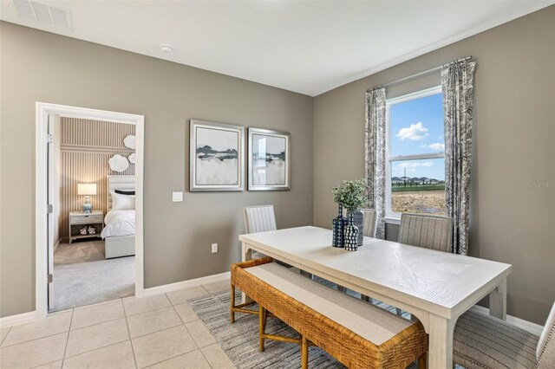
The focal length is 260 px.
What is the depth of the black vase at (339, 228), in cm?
213.1
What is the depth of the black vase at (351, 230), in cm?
206.2
